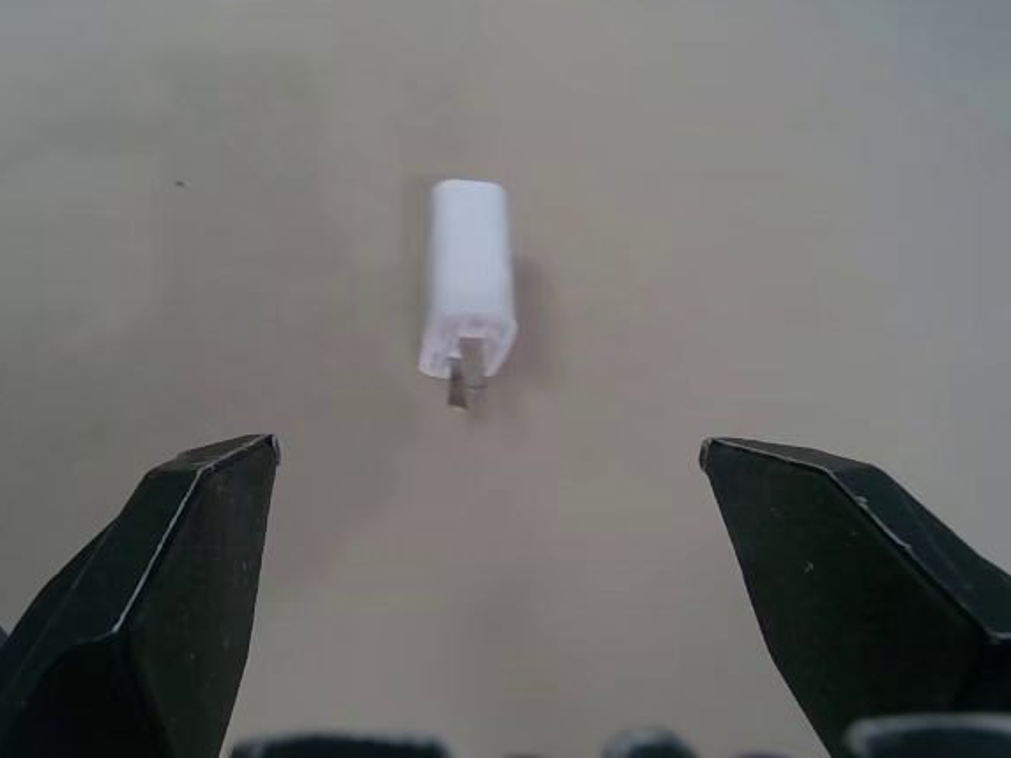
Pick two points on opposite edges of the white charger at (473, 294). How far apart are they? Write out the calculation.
Real size ~ 2.4 cm
Edges: (429, 291), (513, 298)
Size in the image = sqrt((513 - 429)**2 + (298 - 291)**2) = 84 px
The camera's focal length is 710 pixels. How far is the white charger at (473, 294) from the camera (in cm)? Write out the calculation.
Distance from the camera = focal length * real size / size in the image = 710 * 2.4 / 84 = 20.3 cm
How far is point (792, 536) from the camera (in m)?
0.081
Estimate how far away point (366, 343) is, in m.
0.209
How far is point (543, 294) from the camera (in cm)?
22.7
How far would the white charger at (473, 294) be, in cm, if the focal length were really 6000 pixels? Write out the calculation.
Distance from the camera = focal length * real size / size in the image = 6000 * 2.4 / 84 = 171.4 cm
